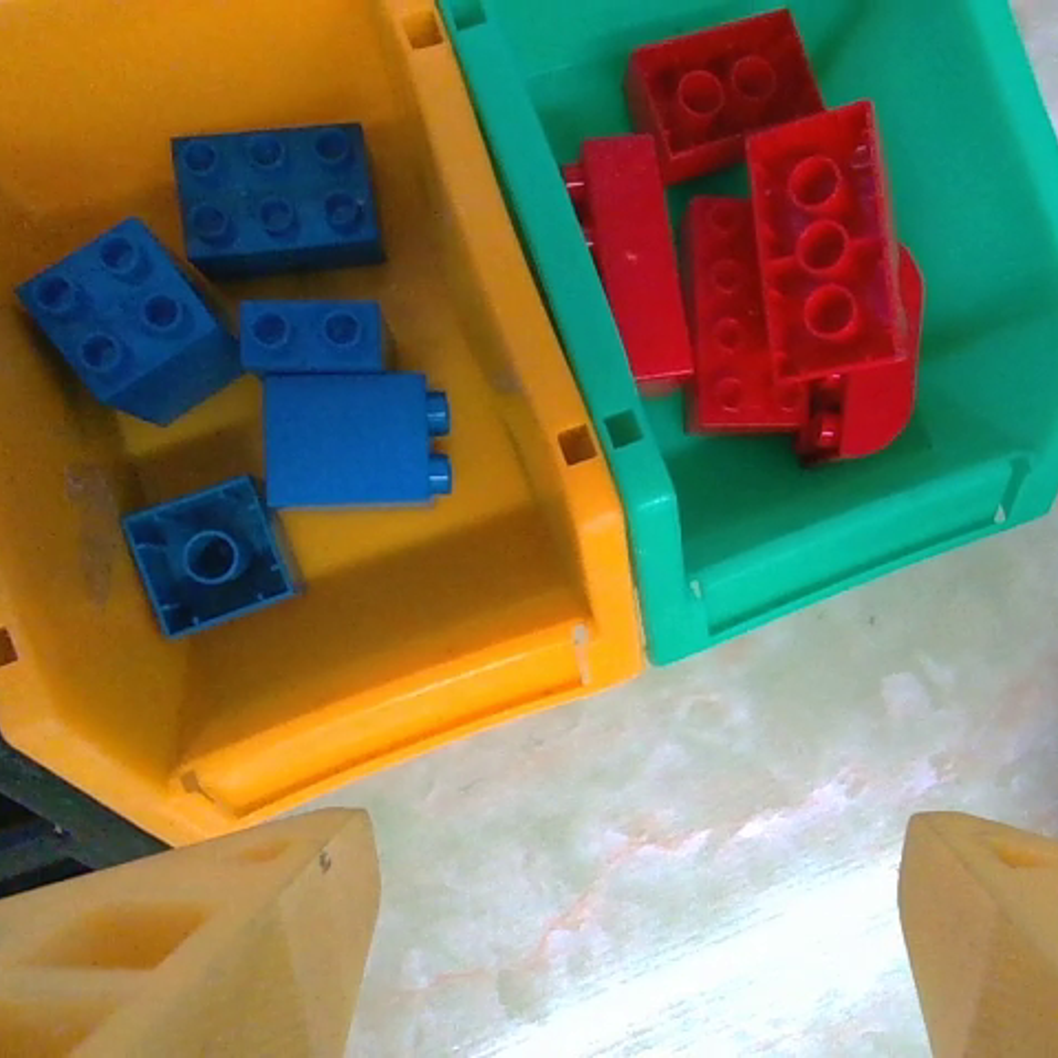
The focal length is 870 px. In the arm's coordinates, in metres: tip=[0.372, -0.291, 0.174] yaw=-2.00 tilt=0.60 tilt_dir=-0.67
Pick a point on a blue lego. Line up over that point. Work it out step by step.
Blue lego: pixel (122, 309)
Where the gripper would land: (562, 681)
Offset right in the image ≈ -0.103 m
Offset up in the image ≈ 0.085 m
Image right, in the arm's axes = (cos(yaw), sin(yaw)) = (cos(-2.00), sin(-2.00)) = (-0.416, -0.909)
Image up, in the arm's axes = (-sin(yaw), cos(yaw)) = (0.909, -0.416)
Move = offset right · image right + offset up · image up = -0.103 · (-0.416, -0.909) + 0.085 · (0.909, -0.416) = (0.120, 0.058) m
Target = tip + move = (0.372, -0.291) + (0.120, 0.058) = (0.492, -0.233) m
Length of the move = √(0.120² + 0.058²) = 0.133 m
Lined up to begin with (within 0.02 m)? 0.133 ≥ 0.02, so no
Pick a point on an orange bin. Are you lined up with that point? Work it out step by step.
Orange bin: pixel (448, 618)
Where the gripper would land: (562, 681)
Offset right in the image ≈ -0.029 m
Offset up in the image ≈ 0.014 m
Image right, in the arm's axes = (cos(yaw), sin(yaw)) = (cos(-2.00), sin(-2.00)) = (-0.416, -0.909)
Image up, in the arm's axes = (-sin(yaw), cos(yaw)) = (0.909, -0.416)
Move = offset right · image right + offset up · image up = -0.029 · (-0.416, -0.909) + 0.014 · (0.909, -0.416) = (0.025, 0.021) m
Target = tip + move = (0.372, -0.291) + (0.025, 0.021) = (0.397, -0.270) m
Length of the move = √(0.025² + 0.021²) = 0.033 m
Lined up (within 0.02 m)? 0.033 ≥ 0.02, so no
